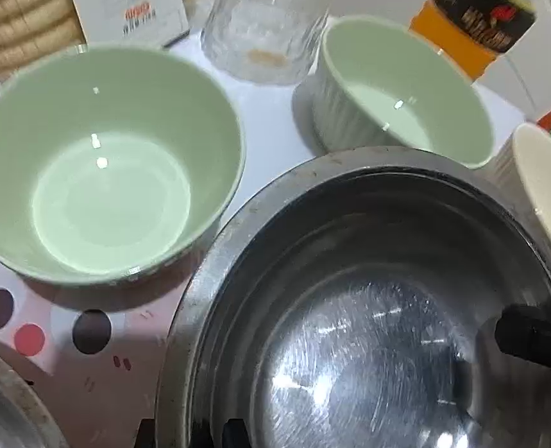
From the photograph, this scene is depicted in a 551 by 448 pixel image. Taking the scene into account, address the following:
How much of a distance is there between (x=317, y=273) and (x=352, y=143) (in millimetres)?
102

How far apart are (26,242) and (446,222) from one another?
0.18m

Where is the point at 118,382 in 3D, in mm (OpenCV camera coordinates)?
(-69, 68, 153)

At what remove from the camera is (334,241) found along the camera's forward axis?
146mm

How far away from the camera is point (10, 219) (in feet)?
0.49

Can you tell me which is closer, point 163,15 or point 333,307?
point 333,307

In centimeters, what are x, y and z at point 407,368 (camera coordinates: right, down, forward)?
(6.0, 5.9, 15.9)

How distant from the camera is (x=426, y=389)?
0.518ft

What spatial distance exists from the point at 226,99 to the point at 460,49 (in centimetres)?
18.1

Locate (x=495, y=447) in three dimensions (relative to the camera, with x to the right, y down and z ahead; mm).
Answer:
(112, 94, 146)

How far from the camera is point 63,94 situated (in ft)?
0.52

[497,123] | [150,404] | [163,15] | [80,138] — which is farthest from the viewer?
[497,123]

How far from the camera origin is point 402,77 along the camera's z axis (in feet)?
0.87

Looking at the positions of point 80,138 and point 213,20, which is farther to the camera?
point 213,20

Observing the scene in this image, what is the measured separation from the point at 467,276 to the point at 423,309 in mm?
26

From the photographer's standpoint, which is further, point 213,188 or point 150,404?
point 213,188

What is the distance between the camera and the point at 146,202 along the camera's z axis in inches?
7.57

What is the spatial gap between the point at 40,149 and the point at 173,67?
74 millimetres

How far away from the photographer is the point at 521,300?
155mm

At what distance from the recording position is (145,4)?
199mm

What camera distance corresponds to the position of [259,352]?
0.14 metres

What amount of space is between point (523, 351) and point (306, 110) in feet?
0.61

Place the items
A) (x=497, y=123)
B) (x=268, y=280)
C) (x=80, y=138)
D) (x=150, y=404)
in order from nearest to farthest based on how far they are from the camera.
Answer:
1. (x=268, y=280)
2. (x=150, y=404)
3. (x=80, y=138)
4. (x=497, y=123)
